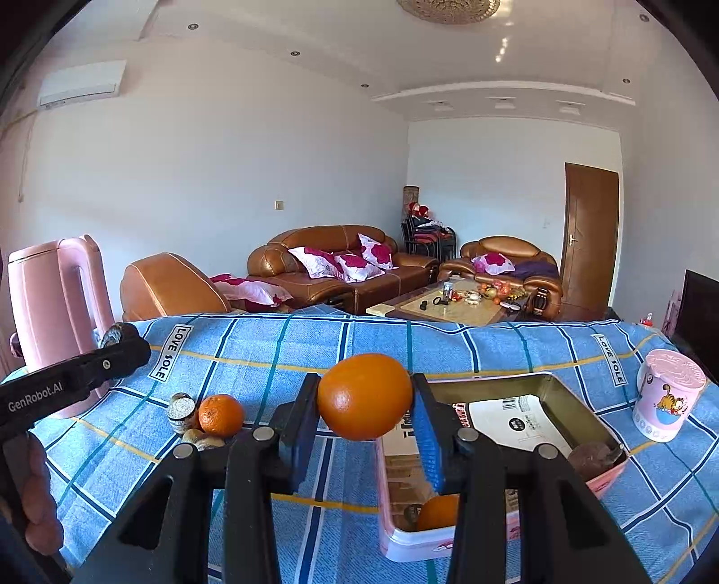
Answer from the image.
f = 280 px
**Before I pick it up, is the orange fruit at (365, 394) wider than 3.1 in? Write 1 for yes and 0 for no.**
0

